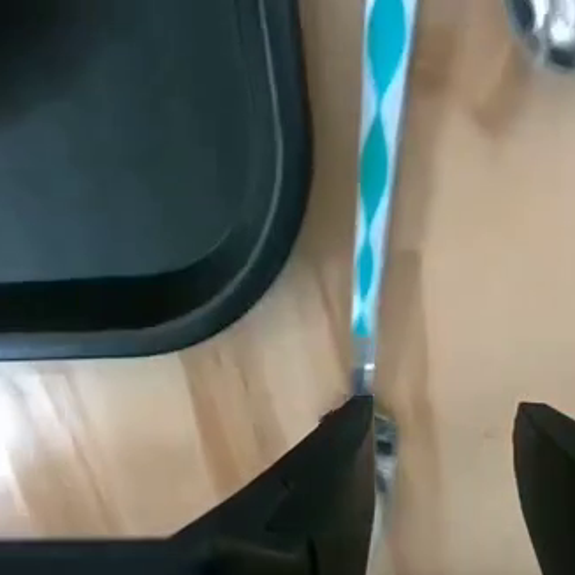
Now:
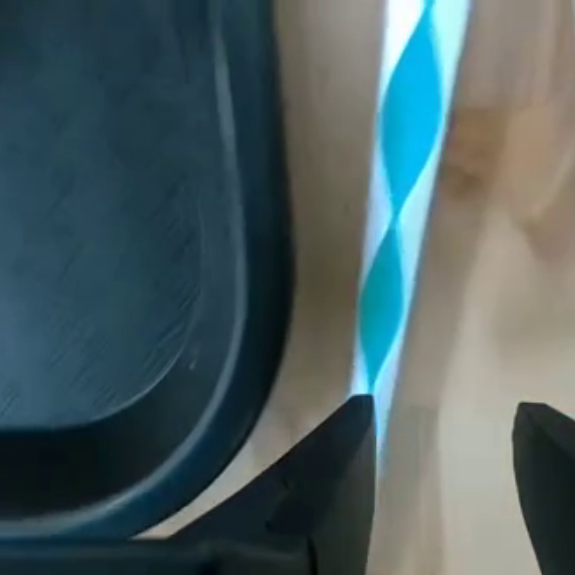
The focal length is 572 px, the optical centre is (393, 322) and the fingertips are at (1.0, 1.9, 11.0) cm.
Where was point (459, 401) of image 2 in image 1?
[436, 251]
